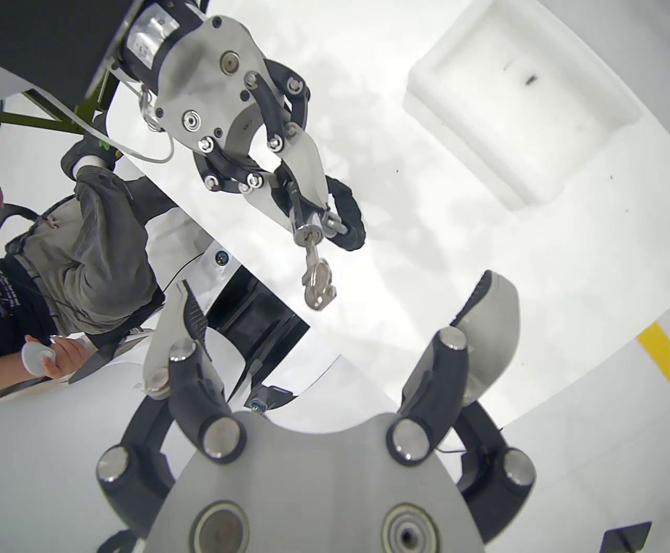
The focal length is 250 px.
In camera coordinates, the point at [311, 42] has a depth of 36.4 cm.
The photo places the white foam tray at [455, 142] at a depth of 35.3 cm.
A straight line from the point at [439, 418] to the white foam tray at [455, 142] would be 40.1 cm long.
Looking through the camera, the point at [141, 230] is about 61.3 cm away.
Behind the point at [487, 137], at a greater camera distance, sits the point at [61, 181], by 104.9 cm.
